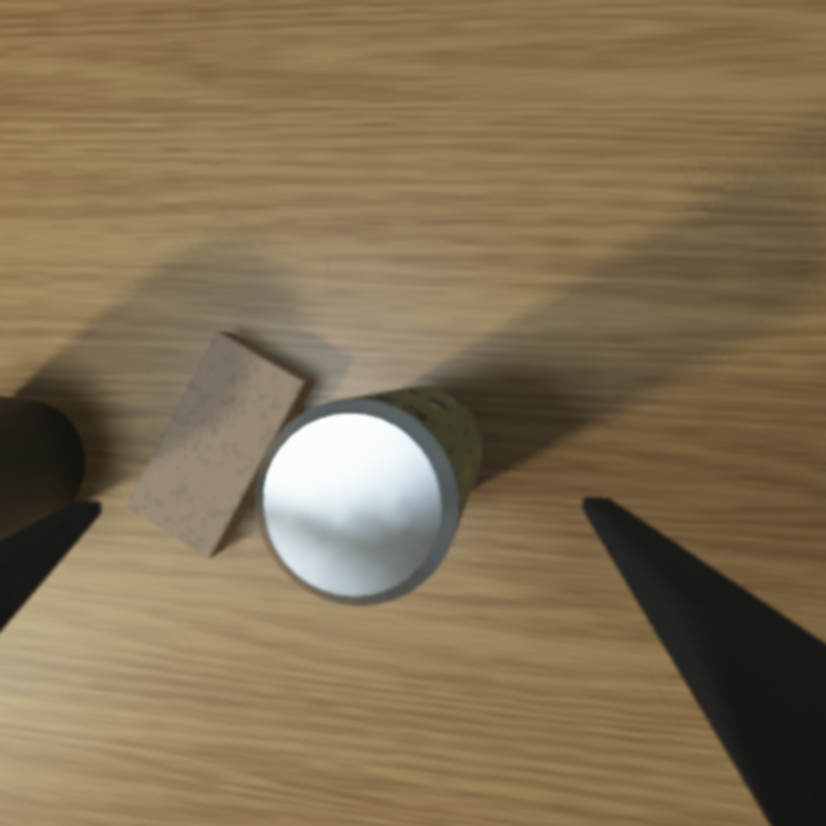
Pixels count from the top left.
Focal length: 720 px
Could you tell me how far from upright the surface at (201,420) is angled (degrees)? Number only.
90
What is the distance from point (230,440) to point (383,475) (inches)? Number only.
5.7
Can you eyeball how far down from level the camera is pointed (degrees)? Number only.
81
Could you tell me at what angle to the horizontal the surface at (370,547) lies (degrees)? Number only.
0
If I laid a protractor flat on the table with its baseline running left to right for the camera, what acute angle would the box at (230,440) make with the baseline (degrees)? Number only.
61
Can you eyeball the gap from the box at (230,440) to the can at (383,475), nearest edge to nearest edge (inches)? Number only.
1.1
